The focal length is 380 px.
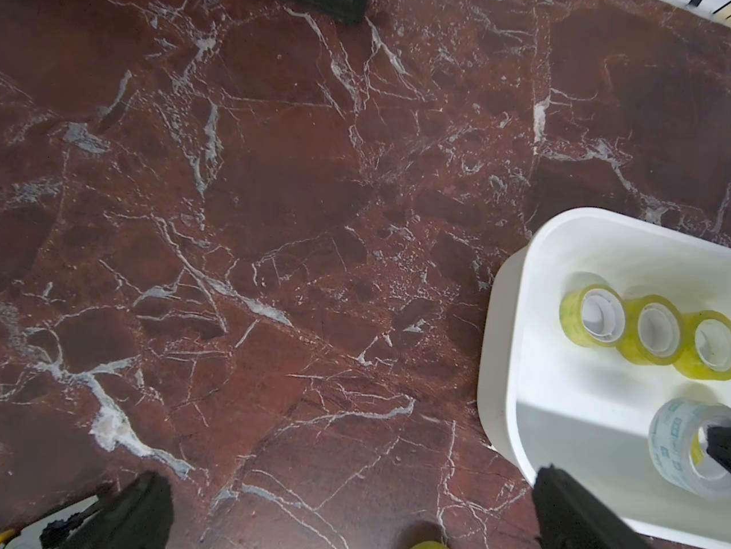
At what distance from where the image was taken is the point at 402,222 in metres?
0.288

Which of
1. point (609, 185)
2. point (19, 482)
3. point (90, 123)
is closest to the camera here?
point (19, 482)

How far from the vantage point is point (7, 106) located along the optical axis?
25.2 centimetres

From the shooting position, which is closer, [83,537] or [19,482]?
[83,537]

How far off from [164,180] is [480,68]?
0.866 feet

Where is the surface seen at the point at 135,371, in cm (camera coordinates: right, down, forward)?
(-14.6, 5.7, 23.9)

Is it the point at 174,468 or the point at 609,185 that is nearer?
the point at 174,468

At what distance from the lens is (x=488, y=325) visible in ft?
0.871

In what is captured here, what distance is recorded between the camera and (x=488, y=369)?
248mm

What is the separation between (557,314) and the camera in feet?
0.962

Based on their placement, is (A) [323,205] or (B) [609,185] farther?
(B) [609,185]

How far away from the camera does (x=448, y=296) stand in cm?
28.5

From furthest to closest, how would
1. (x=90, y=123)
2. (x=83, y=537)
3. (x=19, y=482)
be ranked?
(x=90, y=123) > (x=19, y=482) > (x=83, y=537)

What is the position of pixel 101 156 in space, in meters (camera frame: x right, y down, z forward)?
(-0.182, -0.076, 0.257)

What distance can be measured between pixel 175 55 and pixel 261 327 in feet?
0.657

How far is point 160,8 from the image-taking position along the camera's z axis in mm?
283

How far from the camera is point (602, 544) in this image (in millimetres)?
73

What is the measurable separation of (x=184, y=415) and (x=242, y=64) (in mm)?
238

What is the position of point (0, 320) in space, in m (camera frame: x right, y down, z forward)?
(-0.226, 0.027, 0.230)

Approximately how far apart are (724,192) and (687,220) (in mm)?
49

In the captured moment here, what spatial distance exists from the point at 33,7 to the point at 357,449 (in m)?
0.373

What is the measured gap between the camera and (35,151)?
25.0cm

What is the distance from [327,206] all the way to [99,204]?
0.154 m
